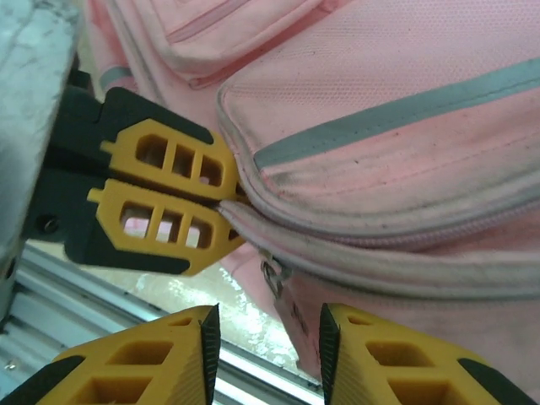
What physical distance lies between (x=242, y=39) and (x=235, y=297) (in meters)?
0.181

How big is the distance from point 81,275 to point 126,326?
0.064 metres

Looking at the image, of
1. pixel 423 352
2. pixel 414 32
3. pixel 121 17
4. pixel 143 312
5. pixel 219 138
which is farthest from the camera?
pixel 143 312

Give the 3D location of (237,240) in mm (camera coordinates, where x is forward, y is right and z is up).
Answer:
(125, -13, -15)

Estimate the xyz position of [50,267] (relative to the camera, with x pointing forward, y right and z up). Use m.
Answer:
(0.306, -0.207, -0.062)

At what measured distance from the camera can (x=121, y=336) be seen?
0.072 m

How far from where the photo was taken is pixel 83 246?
9.2cm

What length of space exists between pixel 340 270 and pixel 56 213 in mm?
83

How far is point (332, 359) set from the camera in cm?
8.1

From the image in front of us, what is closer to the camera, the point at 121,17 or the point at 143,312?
the point at 121,17

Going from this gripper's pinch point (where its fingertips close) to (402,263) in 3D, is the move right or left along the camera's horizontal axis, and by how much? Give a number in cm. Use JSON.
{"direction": "right", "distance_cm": 3.6}

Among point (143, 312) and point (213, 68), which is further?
point (143, 312)

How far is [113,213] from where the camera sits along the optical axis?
0.315 feet

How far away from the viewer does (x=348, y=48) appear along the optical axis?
0.526 feet

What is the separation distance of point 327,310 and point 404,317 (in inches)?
1.14

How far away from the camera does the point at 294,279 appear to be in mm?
110

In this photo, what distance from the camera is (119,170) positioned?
0.325 ft

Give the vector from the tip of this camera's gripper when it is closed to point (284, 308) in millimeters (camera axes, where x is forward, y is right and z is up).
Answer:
(23, 4, -2)

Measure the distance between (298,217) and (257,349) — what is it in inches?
7.09

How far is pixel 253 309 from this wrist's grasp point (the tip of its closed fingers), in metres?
0.165

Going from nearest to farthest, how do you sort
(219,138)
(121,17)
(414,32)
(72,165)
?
(72,165), (219,138), (414,32), (121,17)

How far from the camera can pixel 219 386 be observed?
10.06 inches

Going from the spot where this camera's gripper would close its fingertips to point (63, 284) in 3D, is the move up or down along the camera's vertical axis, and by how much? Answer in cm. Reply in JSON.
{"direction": "down", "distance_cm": 4.1}

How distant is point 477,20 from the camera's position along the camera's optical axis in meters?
0.153

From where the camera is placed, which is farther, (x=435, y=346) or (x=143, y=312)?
(x=143, y=312)

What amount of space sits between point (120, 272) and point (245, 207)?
21.3 cm

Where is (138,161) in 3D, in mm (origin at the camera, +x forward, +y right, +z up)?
(103, -41, 12)
